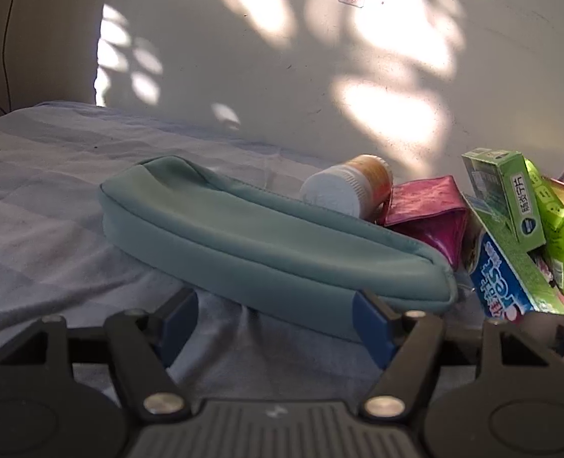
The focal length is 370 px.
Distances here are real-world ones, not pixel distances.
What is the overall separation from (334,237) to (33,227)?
0.198 m

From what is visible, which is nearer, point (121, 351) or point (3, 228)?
point (121, 351)

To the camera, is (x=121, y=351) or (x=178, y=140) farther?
(x=178, y=140)

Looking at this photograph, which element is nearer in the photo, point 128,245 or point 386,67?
point 128,245

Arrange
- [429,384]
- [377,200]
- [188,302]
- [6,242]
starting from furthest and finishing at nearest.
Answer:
[377,200] → [6,242] → [188,302] → [429,384]

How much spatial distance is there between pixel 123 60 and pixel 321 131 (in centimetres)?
29.2

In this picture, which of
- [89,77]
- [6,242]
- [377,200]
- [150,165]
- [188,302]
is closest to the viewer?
[188,302]

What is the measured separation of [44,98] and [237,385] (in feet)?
1.825

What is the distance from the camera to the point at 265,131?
0.484 metres

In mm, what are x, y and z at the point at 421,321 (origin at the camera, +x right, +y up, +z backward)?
(40, -27, -100)

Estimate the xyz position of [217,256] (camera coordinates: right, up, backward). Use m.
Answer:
(-0.032, -0.014, -0.184)

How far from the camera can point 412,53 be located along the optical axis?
41.4cm

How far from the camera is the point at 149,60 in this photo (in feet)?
1.473

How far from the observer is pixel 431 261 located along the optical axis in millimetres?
223

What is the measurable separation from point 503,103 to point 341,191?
0.336m

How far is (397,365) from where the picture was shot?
0.252ft

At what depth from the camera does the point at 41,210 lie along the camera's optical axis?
0.740 feet

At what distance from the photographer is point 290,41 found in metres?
0.424

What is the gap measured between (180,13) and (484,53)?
402mm

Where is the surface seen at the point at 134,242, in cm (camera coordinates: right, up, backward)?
(-8.2, -0.8, -19.8)

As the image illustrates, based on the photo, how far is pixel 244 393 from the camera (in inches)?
5.71

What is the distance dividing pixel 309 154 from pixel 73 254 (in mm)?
352

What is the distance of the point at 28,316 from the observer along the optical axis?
14.7 cm
